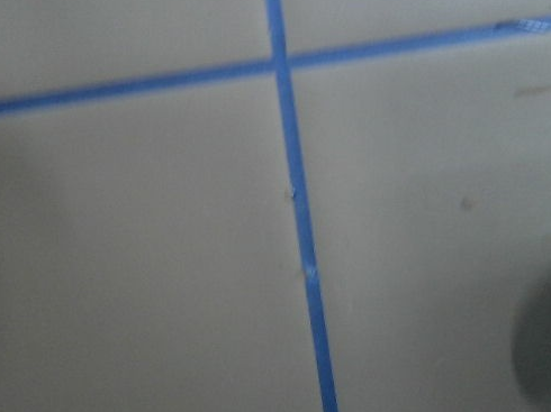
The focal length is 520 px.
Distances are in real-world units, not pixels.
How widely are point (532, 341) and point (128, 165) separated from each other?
288 mm

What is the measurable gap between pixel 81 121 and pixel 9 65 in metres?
0.06

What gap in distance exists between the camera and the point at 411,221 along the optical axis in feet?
1.11

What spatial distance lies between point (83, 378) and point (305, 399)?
14.7 cm

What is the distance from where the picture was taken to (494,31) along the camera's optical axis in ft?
1.08

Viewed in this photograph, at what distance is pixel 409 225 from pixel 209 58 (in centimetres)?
16.7

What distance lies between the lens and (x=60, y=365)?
0.34m

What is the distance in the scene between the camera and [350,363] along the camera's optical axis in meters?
0.34

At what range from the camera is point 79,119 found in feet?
1.10

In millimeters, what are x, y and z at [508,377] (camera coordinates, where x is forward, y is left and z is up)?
(345, -155, -114)

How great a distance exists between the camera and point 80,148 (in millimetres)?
335

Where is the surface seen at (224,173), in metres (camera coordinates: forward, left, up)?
(0.336, 0.033, 0.021)

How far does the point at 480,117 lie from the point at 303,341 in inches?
7.28

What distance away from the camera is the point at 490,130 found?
0.33 metres

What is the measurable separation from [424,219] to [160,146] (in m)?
0.18

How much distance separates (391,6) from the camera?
0.33m

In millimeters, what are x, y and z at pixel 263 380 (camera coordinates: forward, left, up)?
(345, 8, -115)

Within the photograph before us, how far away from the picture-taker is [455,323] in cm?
34.3
